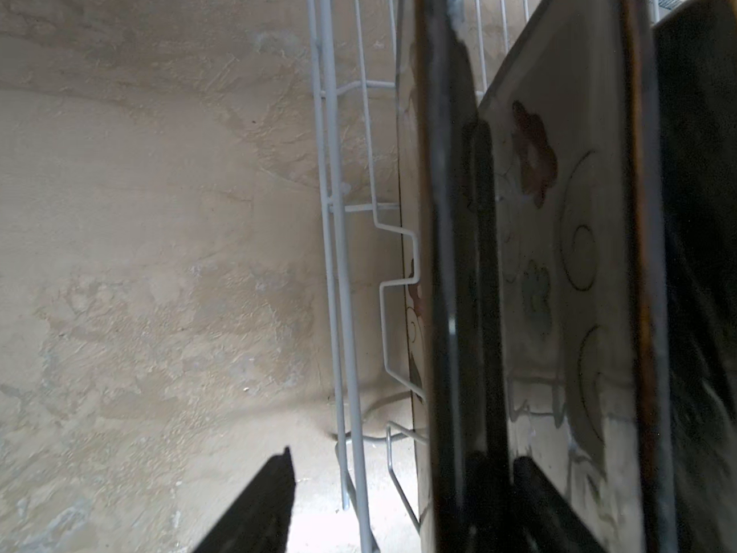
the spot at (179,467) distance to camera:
24 cm.
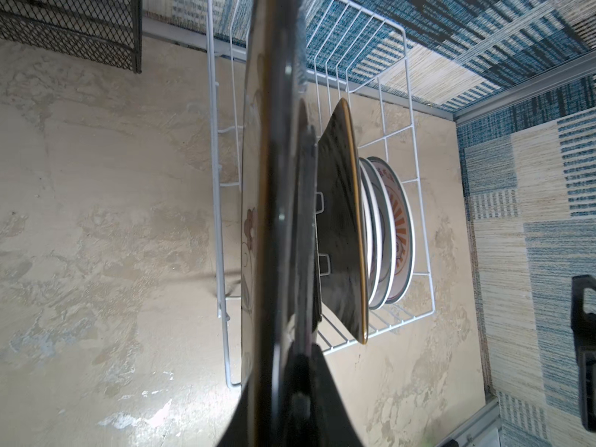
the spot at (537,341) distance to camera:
62 cm.
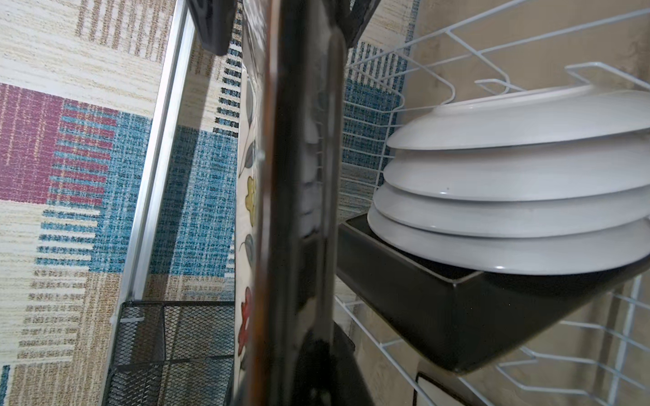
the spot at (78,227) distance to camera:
40 cm.
